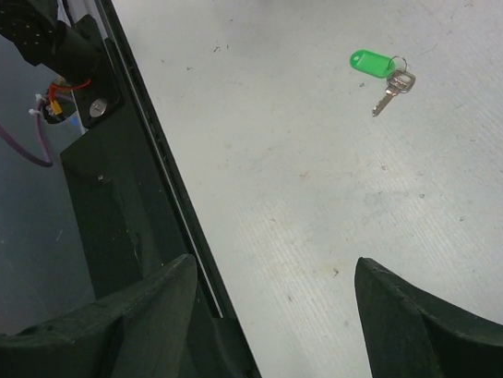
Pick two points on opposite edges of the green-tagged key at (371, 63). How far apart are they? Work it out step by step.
Actual size ≈ 4.8 cm
Endpoints: (350, 57), (393, 70)
Size in pixels = sqrt((393 - 350)^2 + (70 - 57)^2) = 45 px
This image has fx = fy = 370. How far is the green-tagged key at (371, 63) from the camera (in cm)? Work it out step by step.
Depth = focal length * actual size / size in pixels = 370 * 4.8 / 45 = 39.5 cm
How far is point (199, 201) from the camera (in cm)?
40.6
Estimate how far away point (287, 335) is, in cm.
33.3
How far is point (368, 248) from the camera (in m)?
0.326
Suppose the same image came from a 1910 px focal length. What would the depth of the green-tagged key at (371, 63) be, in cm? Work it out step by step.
Depth = focal length * actual size / size in pixels = 1910 * 4.8 / 45 = 203.7 cm
